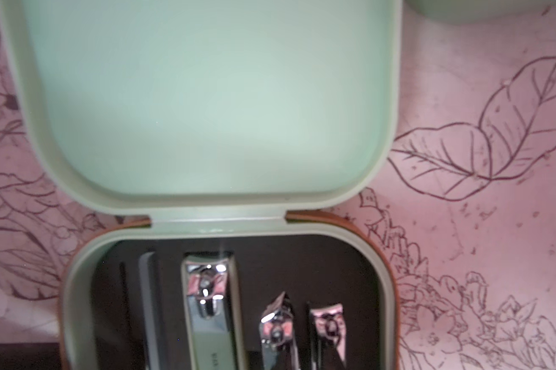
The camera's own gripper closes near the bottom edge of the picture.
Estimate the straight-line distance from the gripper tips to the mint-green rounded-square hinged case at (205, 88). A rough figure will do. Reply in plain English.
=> 9 cm.
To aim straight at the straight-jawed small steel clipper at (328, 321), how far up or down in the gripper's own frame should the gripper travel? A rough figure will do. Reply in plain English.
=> Roughly 1 cm up.
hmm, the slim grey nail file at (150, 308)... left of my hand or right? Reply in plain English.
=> For the slim grey nail file at (150, 308), it's left.
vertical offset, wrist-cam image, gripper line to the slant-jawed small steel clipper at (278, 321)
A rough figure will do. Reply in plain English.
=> Move 1 cm up.
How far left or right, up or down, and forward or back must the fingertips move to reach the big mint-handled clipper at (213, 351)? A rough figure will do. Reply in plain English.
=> 3 cm left, 0 cm up and 0 cm forward from the fingertips.
